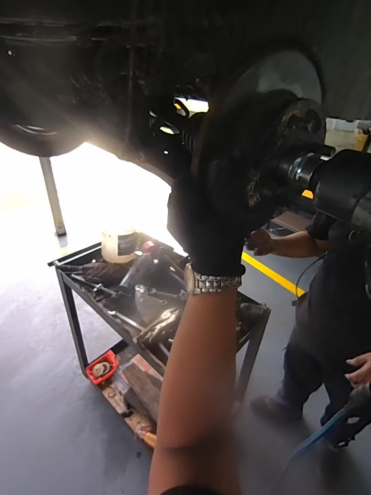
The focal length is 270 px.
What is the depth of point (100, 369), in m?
1.552
